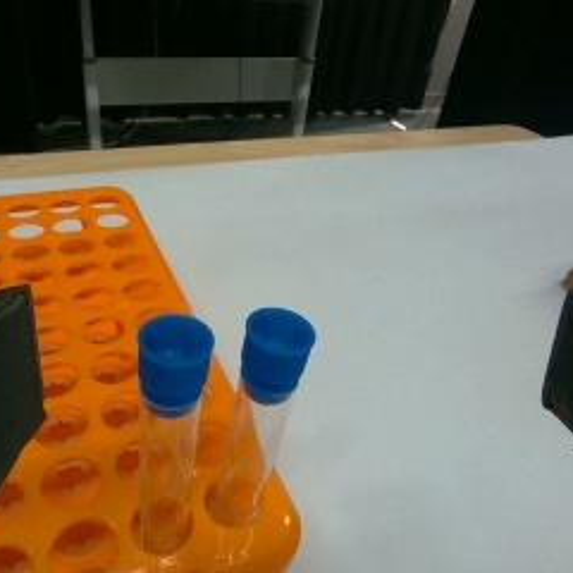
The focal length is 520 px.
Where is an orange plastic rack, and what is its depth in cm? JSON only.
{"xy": [65, 242], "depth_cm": 26.5}
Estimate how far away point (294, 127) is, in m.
1.898
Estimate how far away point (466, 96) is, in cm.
150.8
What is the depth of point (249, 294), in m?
0.324
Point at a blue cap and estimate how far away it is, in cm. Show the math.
Position in the image: (175, 335)
Endpoints: (176, 316), (176, 416)
Size in pixels = 416 − 316 = 100 px
True size ≈ 2.2 cm
Distance from the camera = focal length × true size / size in pixels = 520 × 2.2 / 100 = 11.4 cm
